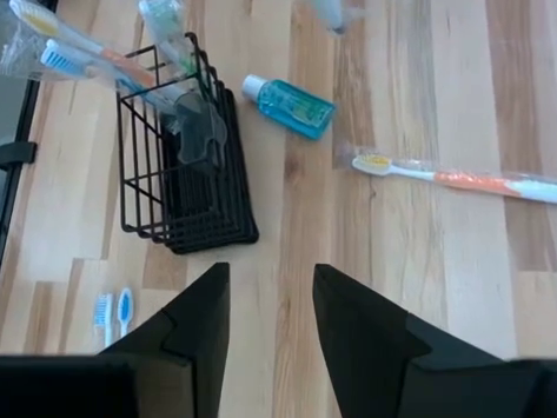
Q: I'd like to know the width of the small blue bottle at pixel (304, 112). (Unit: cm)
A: 3.5 centimeters
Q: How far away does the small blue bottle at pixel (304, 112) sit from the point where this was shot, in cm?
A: 34.3 centimeters
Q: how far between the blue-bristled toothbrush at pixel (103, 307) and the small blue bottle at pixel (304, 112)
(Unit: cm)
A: 26.2 centimeters
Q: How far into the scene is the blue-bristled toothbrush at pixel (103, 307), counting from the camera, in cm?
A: 36.2 centimeters
